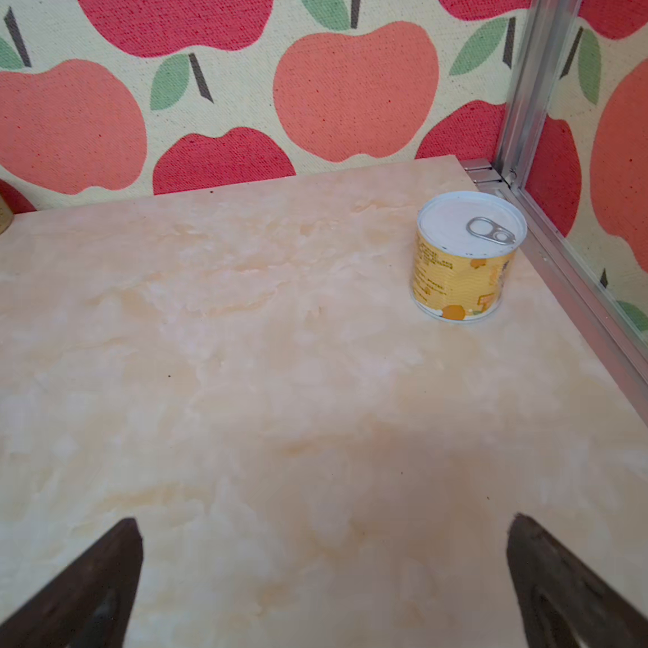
<question>how far is the yellow can located at [467, 256] in front of gripper along the direction its pointing
No need to be exact.</question>
<answer>Approximately 0.19 m</answer>
<question>On the wrist camera, does the arm need to shift up or down to be pointed dead at the yellow can located at [467, 256]?</question>
<answer>Up</answer>
<question>left/right distance from the fingertips to the yellow can located at [467, 256]
No need to be exact.</question>
<answer>Right by 0.10 m</answer>
